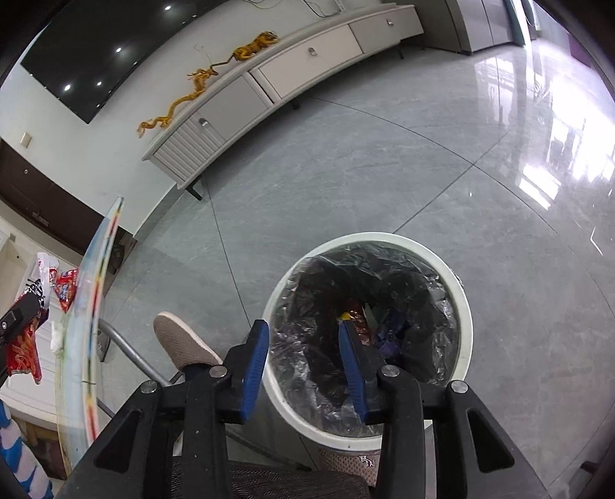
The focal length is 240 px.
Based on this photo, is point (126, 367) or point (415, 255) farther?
point (126, 367)

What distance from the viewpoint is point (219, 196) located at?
105.5cm

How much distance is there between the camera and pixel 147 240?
4.479 ft

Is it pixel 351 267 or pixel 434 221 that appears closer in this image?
pixel 351 267

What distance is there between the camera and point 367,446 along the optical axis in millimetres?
176

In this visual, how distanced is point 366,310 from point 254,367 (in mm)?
316

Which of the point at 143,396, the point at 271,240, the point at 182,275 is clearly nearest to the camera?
the point at 143,396

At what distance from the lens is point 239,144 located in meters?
1.217

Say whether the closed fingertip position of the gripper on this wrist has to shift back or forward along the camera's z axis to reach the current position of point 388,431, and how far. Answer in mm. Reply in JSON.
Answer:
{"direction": "back", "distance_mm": 76}

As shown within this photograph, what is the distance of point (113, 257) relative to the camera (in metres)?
1.538

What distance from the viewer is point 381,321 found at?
1.162ft

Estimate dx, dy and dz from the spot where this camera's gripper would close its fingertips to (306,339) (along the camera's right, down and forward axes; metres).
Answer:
(0.002, 0.059, 0.173)

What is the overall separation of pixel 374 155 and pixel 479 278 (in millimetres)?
511

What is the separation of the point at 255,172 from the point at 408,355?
37.64 inches

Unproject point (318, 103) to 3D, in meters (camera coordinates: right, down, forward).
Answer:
(0.081, -0.874, 1.033)

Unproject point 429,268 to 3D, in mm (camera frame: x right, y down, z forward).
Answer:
(134, 1, 227)

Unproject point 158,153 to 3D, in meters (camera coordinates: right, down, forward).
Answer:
(-0.679, -0.535, 0.860)

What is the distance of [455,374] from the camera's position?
6.71 inches

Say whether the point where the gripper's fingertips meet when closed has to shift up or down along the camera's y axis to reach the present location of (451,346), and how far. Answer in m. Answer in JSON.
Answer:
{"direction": "down", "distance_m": 0.039}

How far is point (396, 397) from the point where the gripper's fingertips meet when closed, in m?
0.072

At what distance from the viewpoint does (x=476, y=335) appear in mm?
370

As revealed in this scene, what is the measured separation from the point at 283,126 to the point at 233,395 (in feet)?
4.166

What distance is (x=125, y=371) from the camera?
95.7 centimetres

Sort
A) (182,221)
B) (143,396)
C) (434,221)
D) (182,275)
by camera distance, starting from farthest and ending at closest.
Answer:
(182,221), (182,275), (434,221), (143,396)

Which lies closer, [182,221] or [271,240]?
[271,240]

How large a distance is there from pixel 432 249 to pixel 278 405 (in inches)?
18.15

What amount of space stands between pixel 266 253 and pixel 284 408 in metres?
0.551
